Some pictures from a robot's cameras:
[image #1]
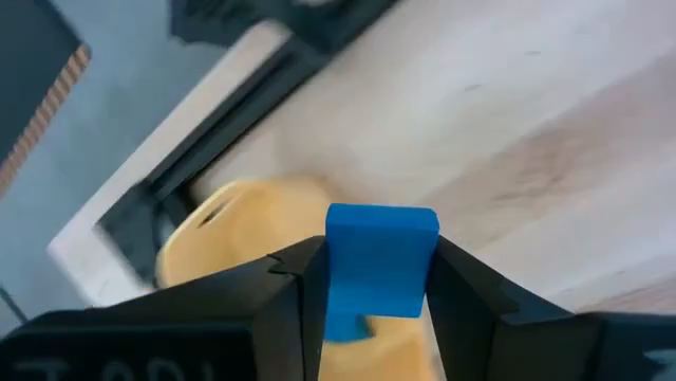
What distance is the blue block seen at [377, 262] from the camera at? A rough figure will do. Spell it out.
four inches
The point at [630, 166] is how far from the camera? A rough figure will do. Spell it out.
seven inches
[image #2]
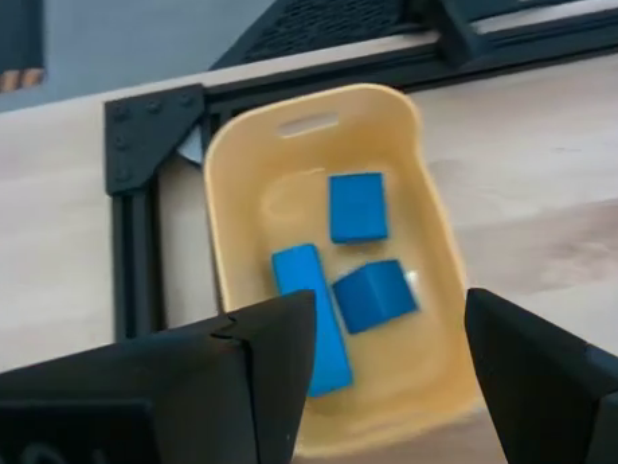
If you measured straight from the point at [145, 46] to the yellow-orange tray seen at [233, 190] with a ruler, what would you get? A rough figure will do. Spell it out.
fifty-three inches
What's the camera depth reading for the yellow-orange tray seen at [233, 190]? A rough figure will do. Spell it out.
nine inches
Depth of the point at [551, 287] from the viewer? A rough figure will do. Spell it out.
nine inches
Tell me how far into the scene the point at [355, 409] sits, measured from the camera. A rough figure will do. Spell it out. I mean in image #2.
nine inches
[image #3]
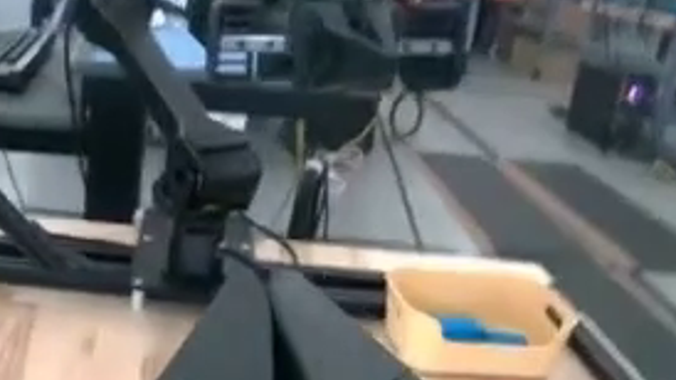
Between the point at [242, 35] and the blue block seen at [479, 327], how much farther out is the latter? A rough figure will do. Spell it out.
ten inches
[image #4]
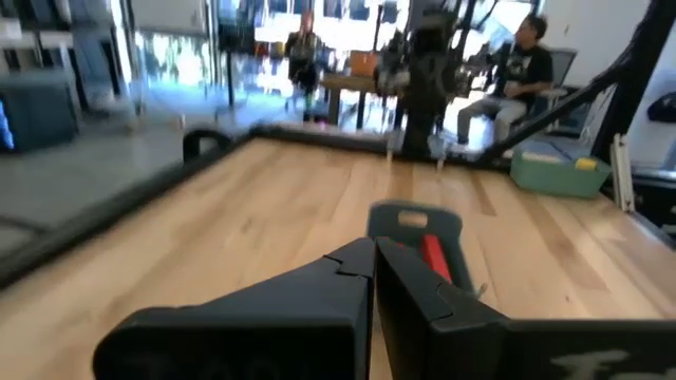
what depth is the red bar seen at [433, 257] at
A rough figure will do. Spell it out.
fourteen inches
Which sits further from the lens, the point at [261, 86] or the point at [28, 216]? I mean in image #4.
the point at [261, 86]
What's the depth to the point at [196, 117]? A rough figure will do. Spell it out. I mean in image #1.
nine inches
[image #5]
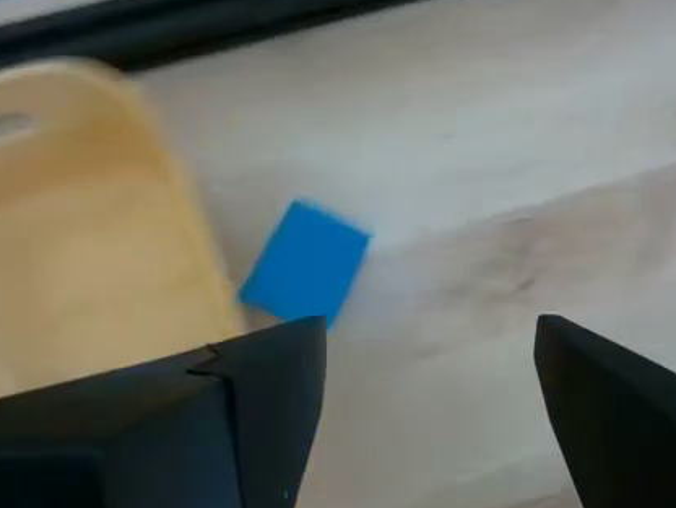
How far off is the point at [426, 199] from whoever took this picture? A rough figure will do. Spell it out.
eight inches
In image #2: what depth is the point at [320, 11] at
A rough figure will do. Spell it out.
twenty-four inches
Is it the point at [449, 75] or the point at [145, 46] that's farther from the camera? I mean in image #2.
the point at [145, 46]
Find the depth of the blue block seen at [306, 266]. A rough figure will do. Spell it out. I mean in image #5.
seven inches
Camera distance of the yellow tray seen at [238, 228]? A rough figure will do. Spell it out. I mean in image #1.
nine inches
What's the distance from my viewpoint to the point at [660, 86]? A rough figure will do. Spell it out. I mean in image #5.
eight inches
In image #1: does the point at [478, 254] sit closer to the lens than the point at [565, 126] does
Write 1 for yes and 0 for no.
0
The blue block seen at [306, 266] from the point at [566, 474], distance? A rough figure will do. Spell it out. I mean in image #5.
five inches
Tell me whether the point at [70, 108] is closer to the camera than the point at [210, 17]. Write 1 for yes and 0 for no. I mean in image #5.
1
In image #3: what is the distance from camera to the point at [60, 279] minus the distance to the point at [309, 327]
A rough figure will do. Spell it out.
twenty-seven inches
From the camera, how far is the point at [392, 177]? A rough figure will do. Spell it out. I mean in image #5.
eight inches
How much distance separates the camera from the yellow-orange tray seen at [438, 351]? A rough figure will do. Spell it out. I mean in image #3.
twenty-nine inches
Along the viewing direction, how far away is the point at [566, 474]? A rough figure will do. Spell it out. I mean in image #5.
seven inches
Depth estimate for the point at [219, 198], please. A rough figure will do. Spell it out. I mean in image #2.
eight inches
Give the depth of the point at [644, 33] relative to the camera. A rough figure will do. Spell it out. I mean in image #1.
six inches
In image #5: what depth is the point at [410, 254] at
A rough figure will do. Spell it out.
eight inches
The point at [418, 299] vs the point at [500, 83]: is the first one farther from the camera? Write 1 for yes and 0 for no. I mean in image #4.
0
